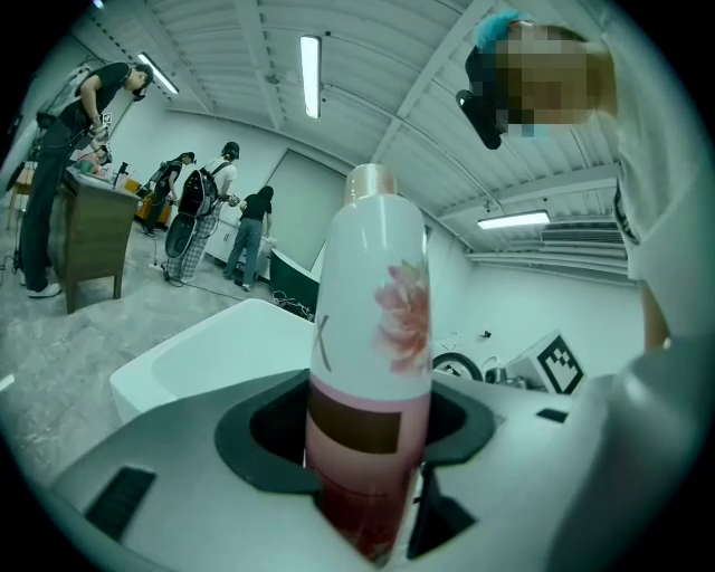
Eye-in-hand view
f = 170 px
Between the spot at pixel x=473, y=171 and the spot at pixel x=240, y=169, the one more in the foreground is the spot at pixel x=473, y=171.
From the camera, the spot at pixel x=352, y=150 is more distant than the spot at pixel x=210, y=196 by 1.43 m.
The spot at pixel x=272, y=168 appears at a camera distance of 2.80 m.
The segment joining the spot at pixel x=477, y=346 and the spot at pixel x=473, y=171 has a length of 3.20 m.
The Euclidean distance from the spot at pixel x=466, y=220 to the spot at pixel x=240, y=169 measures 4.76 m.
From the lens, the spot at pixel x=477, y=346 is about 2.92 m away.
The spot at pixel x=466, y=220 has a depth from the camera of 3.03 m.
